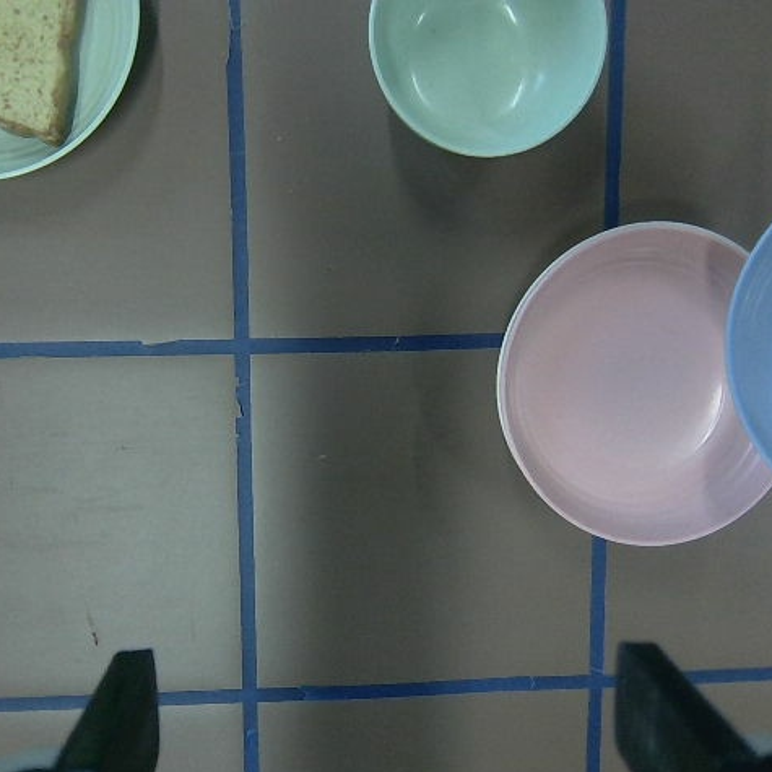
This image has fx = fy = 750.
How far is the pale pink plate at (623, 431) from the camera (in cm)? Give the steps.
Actual size ≈ 20.2 cm
Edge pixels: (610, 232), (649, 543)
Size in pixels = √((649 - 610)² + (543 - 232)²) = 313 px
Depth = focal length · actual size / size in pixels = 750 · 20.2 / 313 = 48.4 cm
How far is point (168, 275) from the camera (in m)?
0.48
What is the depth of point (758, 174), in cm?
49.3
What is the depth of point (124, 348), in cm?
48.7
